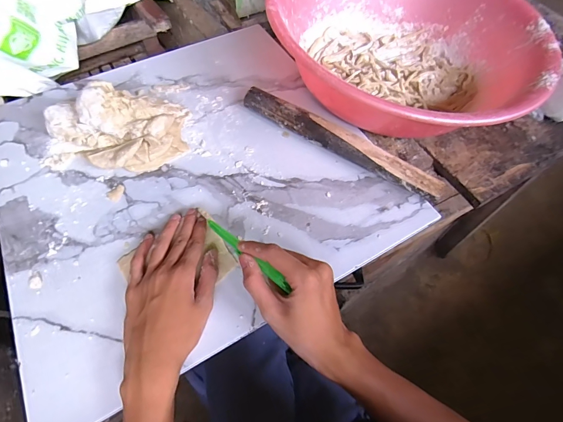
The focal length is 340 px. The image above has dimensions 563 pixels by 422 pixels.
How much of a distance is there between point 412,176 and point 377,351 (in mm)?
952

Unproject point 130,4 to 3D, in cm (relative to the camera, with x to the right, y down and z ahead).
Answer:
(-43.6, -59.5, 92.5)

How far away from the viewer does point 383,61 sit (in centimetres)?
59.4

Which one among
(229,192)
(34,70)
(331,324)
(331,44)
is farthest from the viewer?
(34,70)

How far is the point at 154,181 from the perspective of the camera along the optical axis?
0.453 m

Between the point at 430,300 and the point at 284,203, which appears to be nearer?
the point at 284,203

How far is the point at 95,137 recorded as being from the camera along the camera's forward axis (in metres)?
0.461

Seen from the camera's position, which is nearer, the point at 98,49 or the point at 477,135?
the point at 477,135

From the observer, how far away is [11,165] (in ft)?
1.505

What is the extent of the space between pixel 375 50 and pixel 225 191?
15.53 inches

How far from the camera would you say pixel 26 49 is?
0.816 m

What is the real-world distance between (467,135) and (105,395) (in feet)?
1.922

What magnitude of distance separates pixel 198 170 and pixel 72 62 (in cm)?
66.7

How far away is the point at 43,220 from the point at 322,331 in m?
0.364

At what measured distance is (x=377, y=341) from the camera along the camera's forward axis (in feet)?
3.999

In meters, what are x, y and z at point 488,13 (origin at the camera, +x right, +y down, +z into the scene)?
(0.349, -0.335, 0.560)

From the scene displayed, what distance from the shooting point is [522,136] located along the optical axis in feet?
1.759

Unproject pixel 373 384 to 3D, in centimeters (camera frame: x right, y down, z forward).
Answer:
(8.8, 16.5, 33.6)

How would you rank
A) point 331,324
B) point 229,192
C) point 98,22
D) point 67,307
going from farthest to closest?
point 98,22
point 229,192
point 67,307
point 331,324

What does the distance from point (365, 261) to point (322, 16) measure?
462 millimetres

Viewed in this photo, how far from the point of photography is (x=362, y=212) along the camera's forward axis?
1.438ft

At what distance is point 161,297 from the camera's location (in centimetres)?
33.8

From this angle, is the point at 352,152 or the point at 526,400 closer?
the point at 352,152
